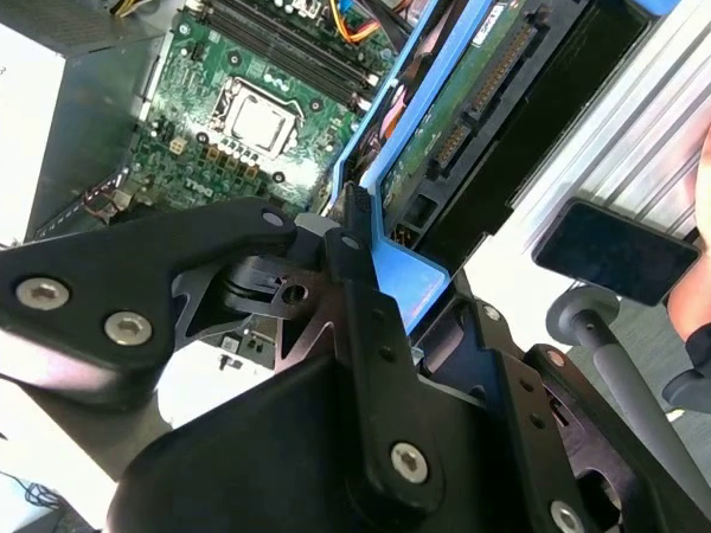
The scene depth at the disk seen at (481, 92) is 4.9 inches.
From the lens, the spot at pixel (602, 320) is about 19.8 inches away.
For the spot at pixel (39, 206) versus the spot at pixel (520, 457), the deeper object is the spot at pixel (39, 206).
From the lens, the spot at pixel (79, 104) is about 11.7 inches away.
Comparing the spot at pixel (395, 502) and the spot at pixel (508, 12), the smaller distance from the camera belongs to the spot at pixel (395, 502).
distance from the spot at pixel (18, 190) to the disk seen at (481, 92) is roughly 11.7 inches
